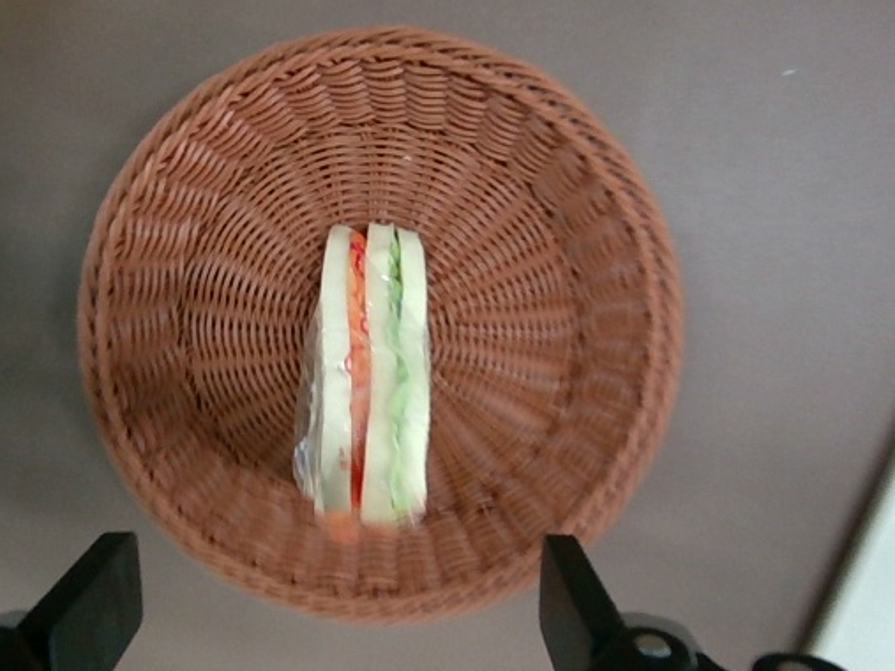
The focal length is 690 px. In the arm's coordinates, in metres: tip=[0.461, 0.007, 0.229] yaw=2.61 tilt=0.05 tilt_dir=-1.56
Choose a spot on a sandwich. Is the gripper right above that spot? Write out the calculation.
Sandwich: at (371, 373)
Spot straight below the gripper: (374, 408)
Error right in the picture ≈ -0.001 m
Error up in the picture ≈ 0.014 m
Picture right, in the arm's axes = (cos(yaw), sin(yaw)) = (cos(2.61), sin(2.61)) = (-0.862, 0.507)
Picture up, in the arm's axes = (-sin(yaw), cos(yaw)) = (-0.507, -0.862)
Move = error right × picture right + error up × picture up = -0.001 × (-0.862, 0.507) + 0.014 × (-0.507, -0.862) = (-0.006, -0.013) m
New position = tip + move = (0.461, 0.007) + (-0.006, -0.013) = (0.455, -0.006) m
Distance to move = √((-0.006)² + (-0.013)²) = 0.014 m
Lined up (within 0.02 m)? 0.014 < 0.02, so yes
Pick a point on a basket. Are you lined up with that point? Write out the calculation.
Basket: at (180, 246)
Spot straight below the gripper: (374, 408)
Error right in the picture ≈ -0.107 m
Error up in the picture ≈ 0.071 m
Picture right, in the arm's axes = (cos(yaw), sin(yaw)) = (cos(2.61), sin(2.61)) = (-0.862, 0.507)
Picture up, in the arm's axes = (-sin(yaw), cos(yaw)) = (-0.507, -0.862)
Move = error right × picture right + error up × picture up = -0.107 × (-0.862, 0.507) + 0.071 × (-0.507, -0.862) = (0.056, -0.115) m
New position = tip + move = (0.461, 0.007) + (0.056, -0.115) = (0.517, -0.108) m
Distance to move = √(0.056² + (-0.115)²) = 0.128 m
Lined up (within 0.02 m)? 0.128 ≥ 0.02, so no
